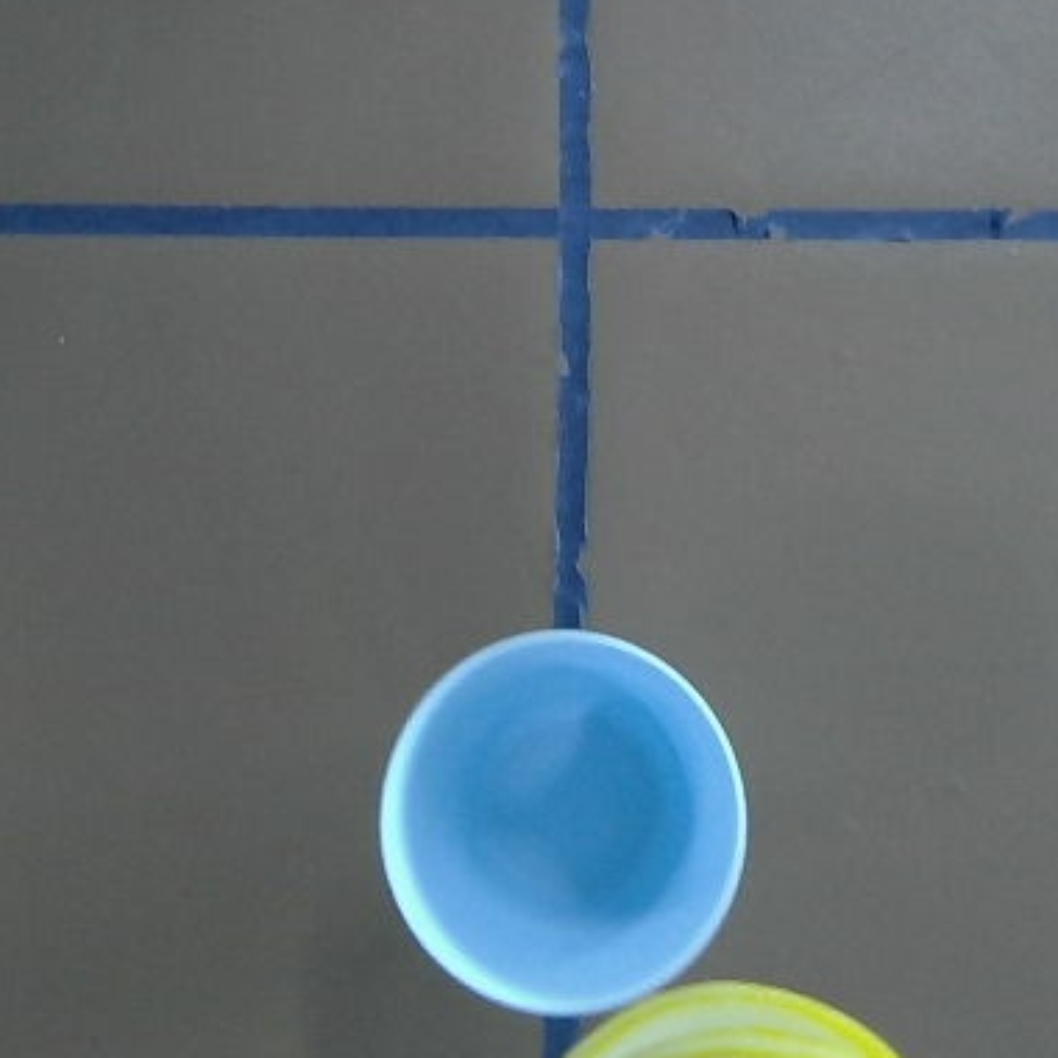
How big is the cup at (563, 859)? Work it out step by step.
Physical span ≈ 7.8 cm
Edge pixels: (563, 630), (563, 1014)
Apparent span = 1014 − 630 = 384 px
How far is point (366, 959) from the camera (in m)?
0.344
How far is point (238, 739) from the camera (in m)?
0.357
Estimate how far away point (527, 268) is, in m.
0.385
